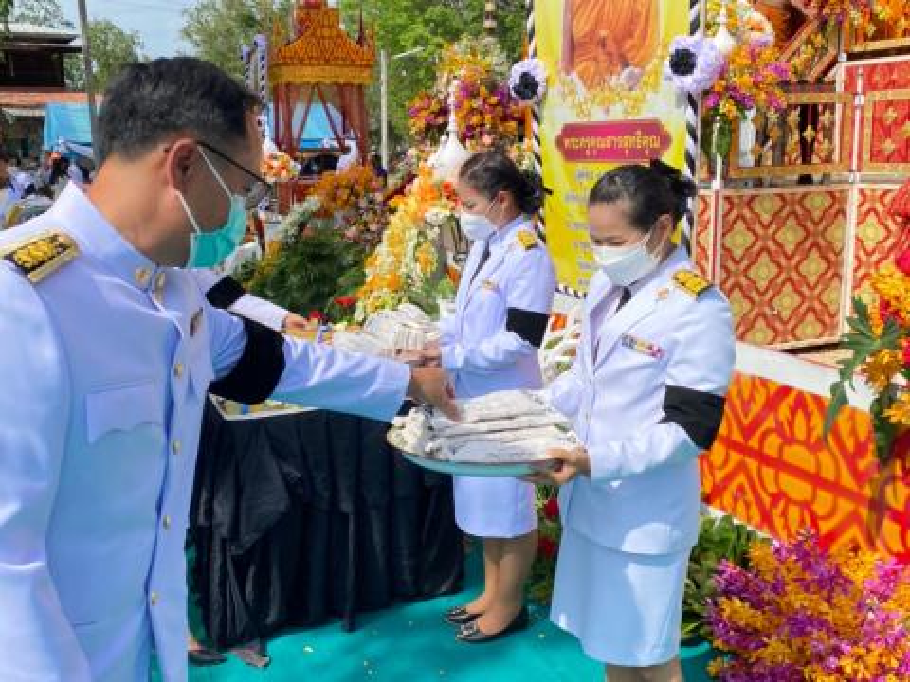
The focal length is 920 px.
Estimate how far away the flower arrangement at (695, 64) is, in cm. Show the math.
Endpoints: (665, 64), (724, 64)
Physical span ≈ 29.0 cm
Apparent span = 724 − 665 = 59 px
Distance = focal length × physical span / apparent span = 920 × 29.0 / 59 = 452.2 cm
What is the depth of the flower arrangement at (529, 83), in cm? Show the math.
Endpoints: (530, 57), (531, 103)
Physical span ≈ 29.1 cm
Apparent span = √((531 − 530)² + (103 − 57)²) = 46 px
Distance = focal length × physical span / apparent span = 920 × 29.1 / 46 = 582.0 cm
